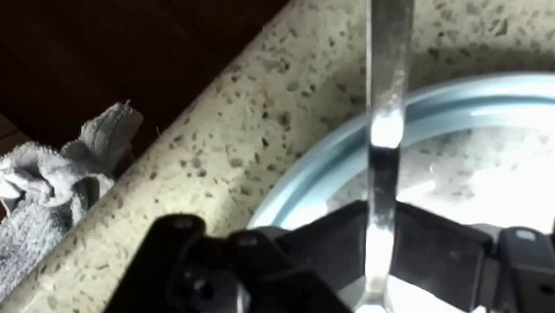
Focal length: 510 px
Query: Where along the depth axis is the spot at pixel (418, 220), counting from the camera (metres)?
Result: 0.133 m.
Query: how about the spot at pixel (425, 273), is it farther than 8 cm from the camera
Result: Yes.
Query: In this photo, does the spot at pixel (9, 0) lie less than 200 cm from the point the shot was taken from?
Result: Yes.
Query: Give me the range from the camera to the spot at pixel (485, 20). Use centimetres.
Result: 16.2 cm.
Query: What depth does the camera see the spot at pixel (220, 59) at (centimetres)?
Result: 99.4 cm.
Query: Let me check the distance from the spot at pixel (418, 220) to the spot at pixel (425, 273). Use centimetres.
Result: 2.4 cm.
